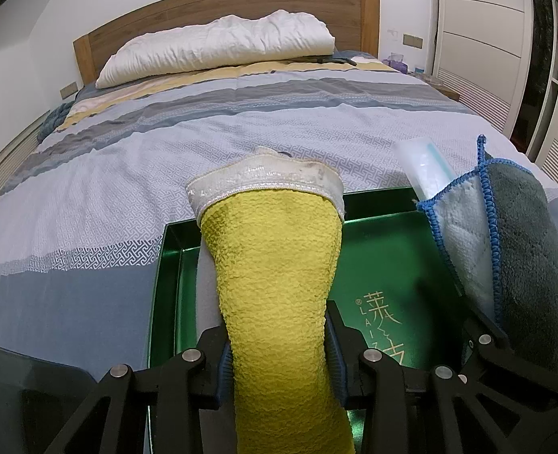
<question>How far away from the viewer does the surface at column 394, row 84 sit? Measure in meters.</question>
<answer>0.568 m.</answer>
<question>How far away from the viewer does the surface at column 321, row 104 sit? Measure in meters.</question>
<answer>0.419 m.</answer>
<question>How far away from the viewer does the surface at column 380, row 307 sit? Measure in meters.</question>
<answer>0.153 m.</answer>
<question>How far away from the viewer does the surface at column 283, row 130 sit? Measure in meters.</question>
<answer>0.335 m.</answer>
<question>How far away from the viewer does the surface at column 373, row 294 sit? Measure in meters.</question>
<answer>0.161 m.</answer>
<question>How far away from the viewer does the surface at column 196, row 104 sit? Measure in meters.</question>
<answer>0.487 m.</answer>
